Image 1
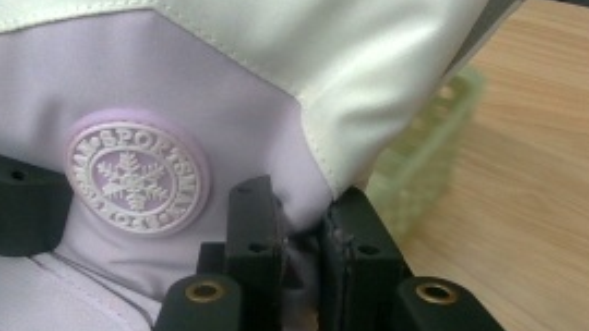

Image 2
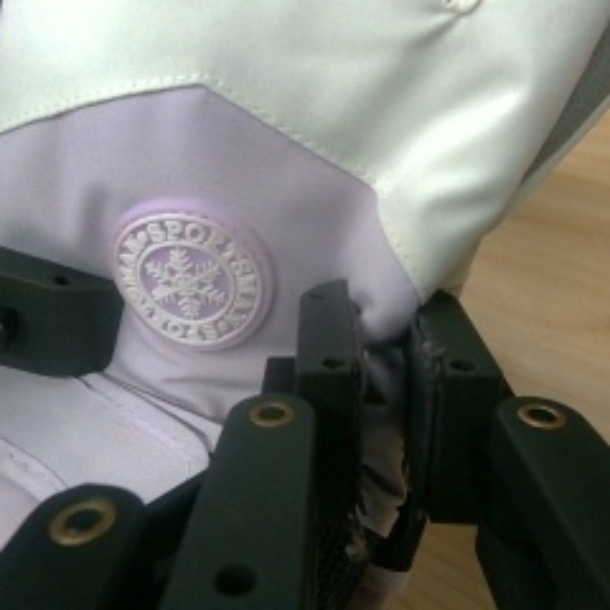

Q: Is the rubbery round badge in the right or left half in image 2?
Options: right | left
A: left
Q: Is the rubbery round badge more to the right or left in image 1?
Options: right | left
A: left
